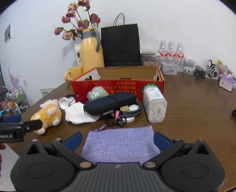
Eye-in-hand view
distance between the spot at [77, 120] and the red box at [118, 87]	16.4cm.
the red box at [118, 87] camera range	35.0cm.
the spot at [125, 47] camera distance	63.4cm.
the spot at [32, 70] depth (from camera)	104.7cm.
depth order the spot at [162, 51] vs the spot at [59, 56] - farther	The spot at [59, 56].
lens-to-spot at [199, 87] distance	43.8cm.
